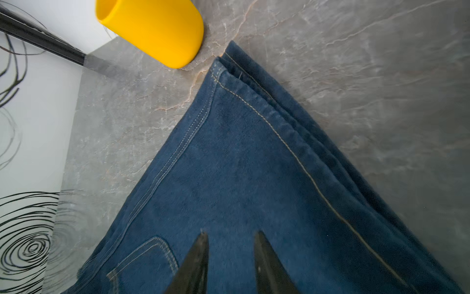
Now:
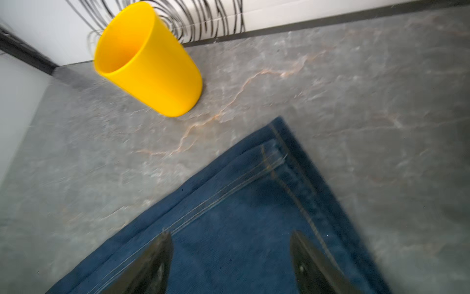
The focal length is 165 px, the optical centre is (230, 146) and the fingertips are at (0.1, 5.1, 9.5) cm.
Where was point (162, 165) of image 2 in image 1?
[176, 117]
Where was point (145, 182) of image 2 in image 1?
[164, 135]
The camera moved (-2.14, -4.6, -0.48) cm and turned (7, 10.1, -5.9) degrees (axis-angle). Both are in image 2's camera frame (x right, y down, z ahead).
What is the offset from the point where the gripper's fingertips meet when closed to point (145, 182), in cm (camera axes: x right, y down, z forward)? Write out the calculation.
Match in image 1: (164, 135)
Lens distortion: small, but non-square pixels can throw off triangulation
Estimated depth ≈ 23.4 cm
Right of the camera ≈ -12.1 cm
Down from the camera ≈ 4.7 cm
Offset = (right, down, depth) - fingertips = (-12.1, 4.7, 23.4) - (0.1, 5.1, 9.5) = (-12.2, -0.4, 13.9) cm
Between the fingers? no
